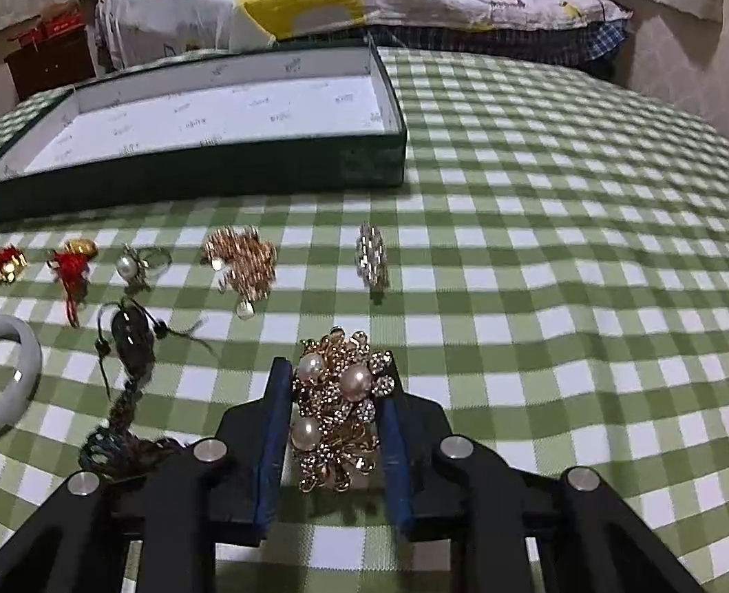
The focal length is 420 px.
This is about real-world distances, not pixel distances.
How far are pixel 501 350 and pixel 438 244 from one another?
0.066 m

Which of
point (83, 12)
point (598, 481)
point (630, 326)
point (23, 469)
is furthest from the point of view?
point (83, 12)

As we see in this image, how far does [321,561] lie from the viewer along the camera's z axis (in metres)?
0.103

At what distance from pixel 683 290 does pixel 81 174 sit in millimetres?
352

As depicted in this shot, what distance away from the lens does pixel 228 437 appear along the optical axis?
86 mm

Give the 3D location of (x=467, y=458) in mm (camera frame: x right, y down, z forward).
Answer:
(21, 32, 78)

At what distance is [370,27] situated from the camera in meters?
0.617

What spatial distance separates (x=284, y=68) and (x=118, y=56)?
1.652 m

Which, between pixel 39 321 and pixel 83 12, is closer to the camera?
pixel 39 321

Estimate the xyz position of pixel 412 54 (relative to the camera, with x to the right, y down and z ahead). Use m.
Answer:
(0.070, -0.321, 0.498)

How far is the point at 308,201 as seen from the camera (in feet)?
0.748

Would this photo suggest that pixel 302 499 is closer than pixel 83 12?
Yes

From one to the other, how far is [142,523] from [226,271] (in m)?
0.141

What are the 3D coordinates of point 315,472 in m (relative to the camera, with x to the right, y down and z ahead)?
(-0.013, 0.049, 0.110)

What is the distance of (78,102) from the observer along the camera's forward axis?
349 millimetres

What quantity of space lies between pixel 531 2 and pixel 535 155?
0.978 meters

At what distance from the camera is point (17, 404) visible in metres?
0.129

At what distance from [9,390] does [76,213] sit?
144 mm

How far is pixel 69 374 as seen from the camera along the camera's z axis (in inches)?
5.80

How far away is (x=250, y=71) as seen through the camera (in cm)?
35.8

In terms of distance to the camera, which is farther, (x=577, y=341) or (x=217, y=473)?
(x=577, y=341)

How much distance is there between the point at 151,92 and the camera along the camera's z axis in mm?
358

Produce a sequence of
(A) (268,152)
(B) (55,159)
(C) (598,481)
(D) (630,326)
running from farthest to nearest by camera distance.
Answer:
(B) (55,159) → (A) (268,152) → (D) (630,326) → (C) (598,481)
